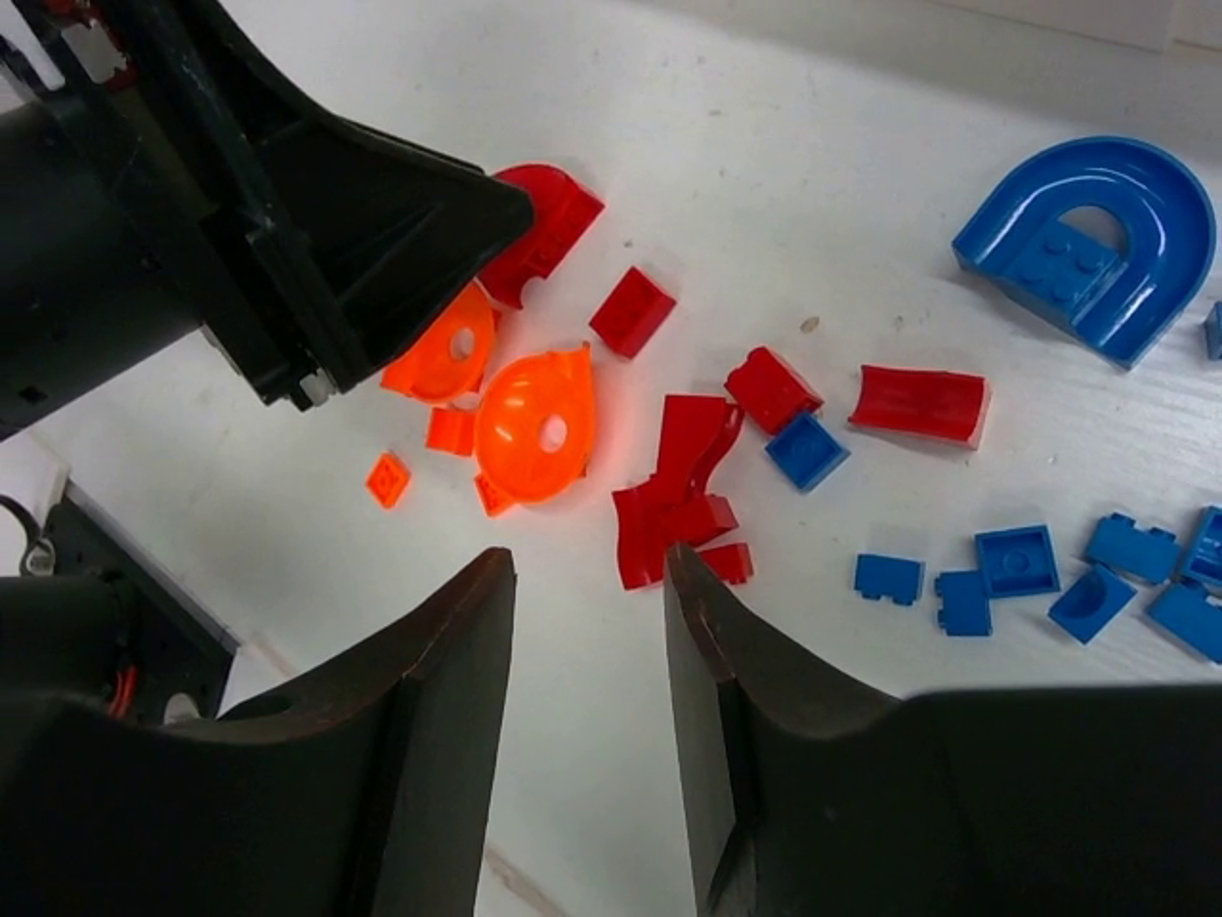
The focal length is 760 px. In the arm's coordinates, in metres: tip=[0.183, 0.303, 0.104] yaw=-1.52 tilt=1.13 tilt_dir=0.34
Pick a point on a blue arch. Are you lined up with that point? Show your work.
Blue arch: at (1114, 297)
Spot straight below the gripper: (748, 571)
Offset right in the picture ≈ 0.095 m
Offset up in the picture ≈ 0.057 m
Picture right, in the arm's axes = (cos(yaw), sin(yaw)) = (cos(-1.52), sin(-1.52)) = (0.051, -0.999)
Picture up, in the arm's axes = (-sin(yaw), cos(yaw)) = (0.999, 0.051)
Move = offset right × picture right + offset up × picture up = 0.095 × (0.051, -0.999) + 0.057 × (0.999, 0.051) = (0.062, -0.092) m
New position = tip + move = (0.183, 0.303) + (0.062, -0.092) = (0.245, 0.211) m
Length of the move = √(0.062² + (-0.092)²) = 0.111 m
Lined up (within 0.02 m)? 0.111 ≥ 0.02, so no
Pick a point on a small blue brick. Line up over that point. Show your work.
Small blue brick: at (1100, 593)
Spot straight below the gripper: (748, 571)
Offset right in the picture ≈ 0.086 m
Offset up in the picture ≈ -0.008 m
Picture right, in the arm's axes = (cos(yaw), sin(yaw)) = (cos(-1.52), sin(-1.52)) = (0.051, -0.999)
Picture up, in the arm's axes = (-sin(yaw), cos(yaw)) = (0.999, 0.051)
Move = offset right × picture right + offset up × picture up = 0.086 × (0.051, -0.999) + (-0.008) × (0.999, 0.051) = (-0.004, -0.086) m
New position = tip + move = (0.183, 0.303) + (-0.004, -0.086) = (0.179, 0.217) m
Length of the move = √((-0.004)² + (-0.086)²) = 0.086 m
Lined up before the move (within 0.02 m)? 0.086 ≥ 0.02, so no
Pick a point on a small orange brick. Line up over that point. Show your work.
Small orange brick: at (388, 478)
Spot straight below the gripper: (748, 571)
Offset right in the picture ≈ -0.145 m
Offset up in the picture ≈ 0.039 m
Picture right, in the arm's axes = (cos(yaw), sin(yaw)) = (cos(-1.52), sin(-1.52)) = (0.051, -0.999)
Picture up, in the arm's axes = (-sin(yaw), cos(yaw)) = (0.999, 0.051)
Move = offset right × picture right + offset up × picture up = -0.145 × (0.051, -0.999) + 0.039 × (0.999, 0.051) = (0.032, 0.147) m
New position = tip + move = (0.183, 0.303) + (0.032, 0.147) = (0.215, 0.450) m
Length of the move = √(0.032² + 0.147²) = 0.150 m
Lined up before the move (within 0.02 m)? 0.150 ≥ 0.02, so no
